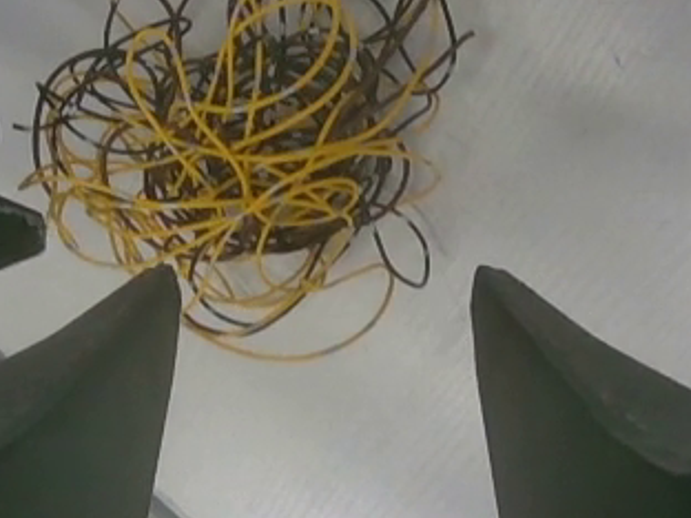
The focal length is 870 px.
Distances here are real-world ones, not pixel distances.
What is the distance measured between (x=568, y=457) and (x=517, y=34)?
0.647ft

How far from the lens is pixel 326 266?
29.4 centimetres

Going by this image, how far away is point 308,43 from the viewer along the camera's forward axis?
0.880ft

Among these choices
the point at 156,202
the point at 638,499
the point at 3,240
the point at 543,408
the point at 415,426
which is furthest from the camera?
the point at 415,426

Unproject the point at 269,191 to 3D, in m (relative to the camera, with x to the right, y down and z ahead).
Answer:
(-0.021, -0.020, 0.243)

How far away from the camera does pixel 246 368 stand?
32.0 cm

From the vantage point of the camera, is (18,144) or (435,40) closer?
(435,40)

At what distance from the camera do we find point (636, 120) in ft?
0.853

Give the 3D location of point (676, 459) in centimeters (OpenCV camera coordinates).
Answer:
(2.7, 1.6, 7.3)

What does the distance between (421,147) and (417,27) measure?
0.127 ft

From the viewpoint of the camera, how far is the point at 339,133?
0.252m

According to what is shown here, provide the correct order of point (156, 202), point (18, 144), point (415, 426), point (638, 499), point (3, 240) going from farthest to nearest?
1. point (18, 144)
2. point (415, 426)
3. point (156, 202)
4. point (3, 240)
5. point (638, 499)

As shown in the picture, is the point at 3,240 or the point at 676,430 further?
the point at 3,240

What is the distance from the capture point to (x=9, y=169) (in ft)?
1.101

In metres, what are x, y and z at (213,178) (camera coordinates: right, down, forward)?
(-0.038, -0.025, 0.251)

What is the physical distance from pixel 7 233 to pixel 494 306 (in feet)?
0.474

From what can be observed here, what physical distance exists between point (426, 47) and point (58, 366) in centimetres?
20.2

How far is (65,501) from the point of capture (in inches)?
3.61

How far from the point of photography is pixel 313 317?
307 mm

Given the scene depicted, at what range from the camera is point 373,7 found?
10.90 inches

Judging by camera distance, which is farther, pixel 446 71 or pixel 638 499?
pixel 446 71

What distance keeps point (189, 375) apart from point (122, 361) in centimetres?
21.8

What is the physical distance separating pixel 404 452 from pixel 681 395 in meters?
0.221
